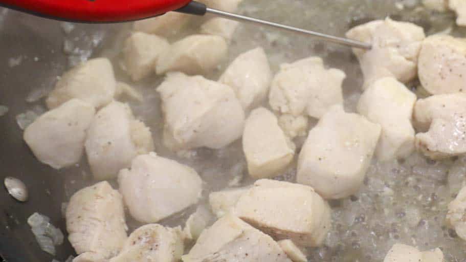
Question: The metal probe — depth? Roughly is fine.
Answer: The metal probe appears at a camera distance of 38 cm.

